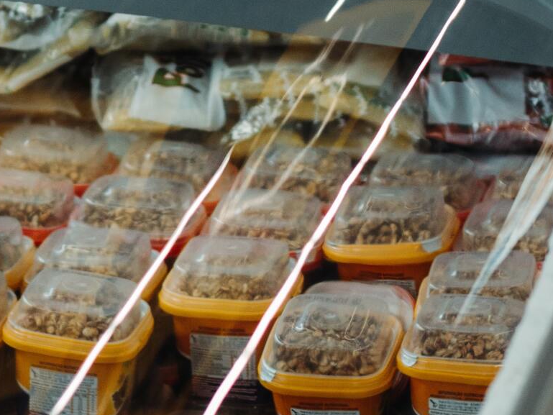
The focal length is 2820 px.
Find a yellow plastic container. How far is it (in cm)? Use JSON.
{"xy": [224, 303], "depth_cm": 174.6}
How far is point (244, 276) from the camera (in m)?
1.77
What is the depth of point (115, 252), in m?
1.84
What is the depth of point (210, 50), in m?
1.93
